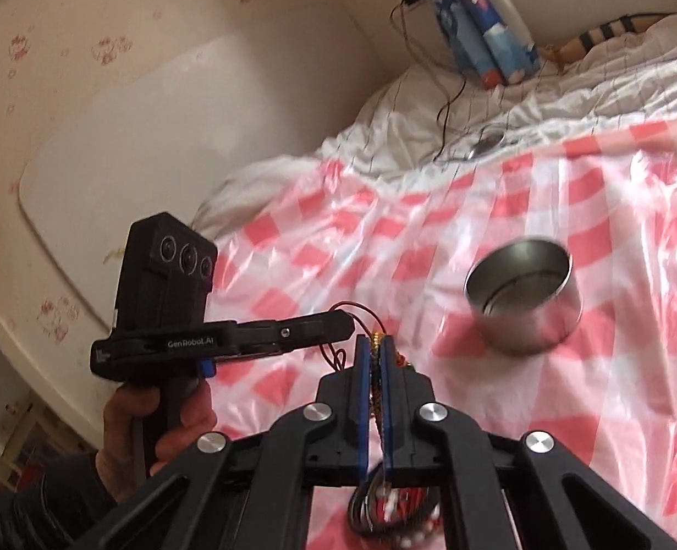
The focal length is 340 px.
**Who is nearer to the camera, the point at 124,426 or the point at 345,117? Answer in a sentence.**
Between the point at 124,426 and the point at 345,117, the one more in the foreground is the point at 124,426.

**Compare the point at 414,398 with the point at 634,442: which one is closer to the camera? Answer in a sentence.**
From the camera's viewpoint, the closer of the point at 414,398 and the point at 634,442 is the point at 414,398.

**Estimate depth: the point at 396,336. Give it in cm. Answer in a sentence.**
From the viewpoint of this photo, the point at 396,336 is 36.4 cm away.

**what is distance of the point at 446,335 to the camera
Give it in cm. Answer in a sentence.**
The distance between the lens and the point at 446,335 is 31.1 cm.

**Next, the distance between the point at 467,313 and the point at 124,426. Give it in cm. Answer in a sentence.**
From the point at 467,313 to the point at 124,426 it is 31.2 cm.

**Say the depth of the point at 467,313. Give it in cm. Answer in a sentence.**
The camera is separated from the point at 467,313 by 31.8 cm.

